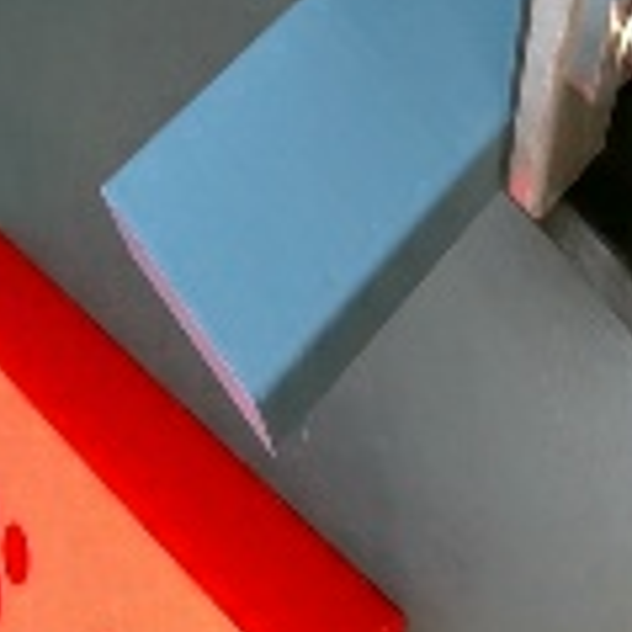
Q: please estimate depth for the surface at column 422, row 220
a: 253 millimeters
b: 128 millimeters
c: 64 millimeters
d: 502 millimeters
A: b
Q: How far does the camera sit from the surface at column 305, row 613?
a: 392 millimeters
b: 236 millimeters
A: b
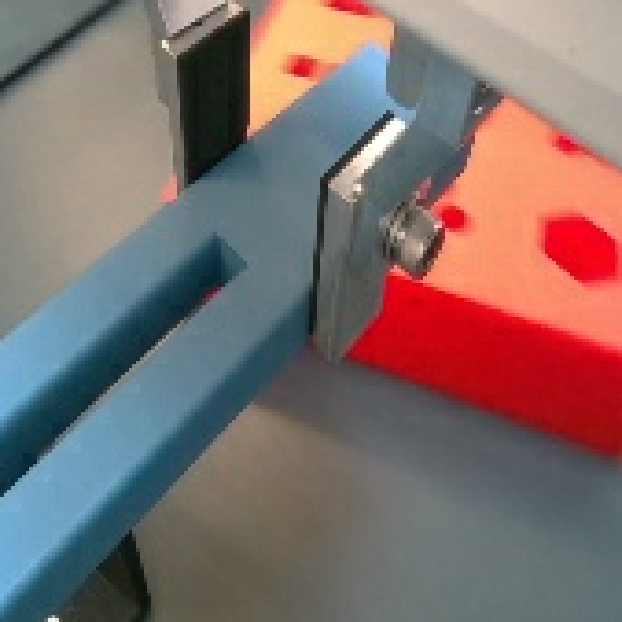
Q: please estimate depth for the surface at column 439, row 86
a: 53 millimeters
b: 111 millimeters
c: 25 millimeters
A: b
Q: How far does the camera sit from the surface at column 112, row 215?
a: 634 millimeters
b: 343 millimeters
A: b
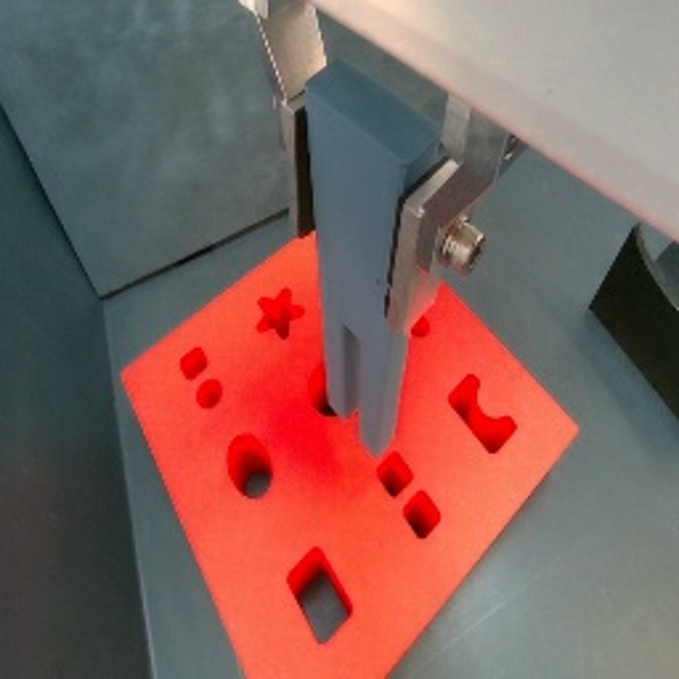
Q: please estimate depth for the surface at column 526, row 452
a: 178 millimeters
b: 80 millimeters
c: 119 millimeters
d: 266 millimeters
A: d
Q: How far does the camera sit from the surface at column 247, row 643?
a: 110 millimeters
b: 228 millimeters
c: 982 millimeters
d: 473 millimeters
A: b
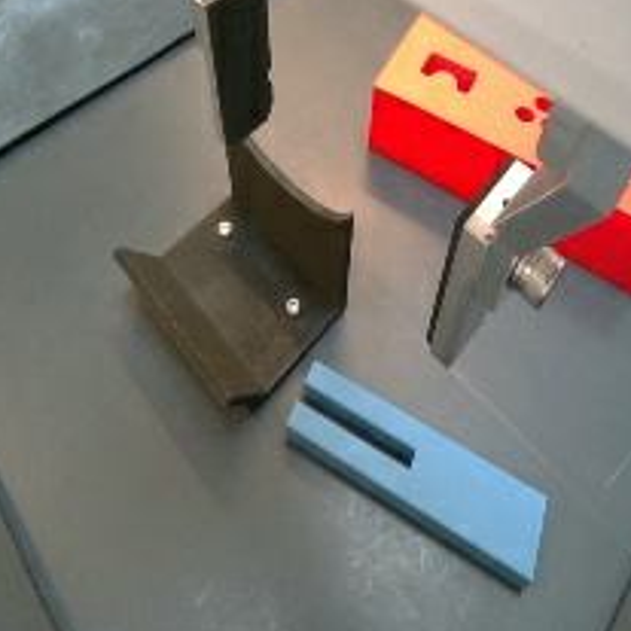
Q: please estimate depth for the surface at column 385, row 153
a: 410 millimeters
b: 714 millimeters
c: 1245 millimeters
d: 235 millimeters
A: a
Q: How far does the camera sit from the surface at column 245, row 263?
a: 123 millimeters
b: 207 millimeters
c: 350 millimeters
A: c
